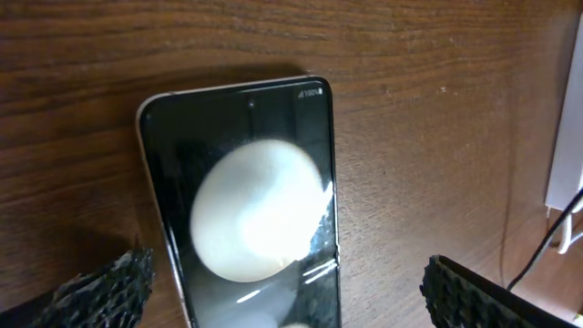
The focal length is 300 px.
Query: How should I move — left/right, up/down — so the gripper aims at the phone seen at column 197, row 123? Round it.
Result: Left 3 cm / up 4 cm.
Query: depth of the phone seen at column 197, row 123
Round it.
Result: 9 cm.
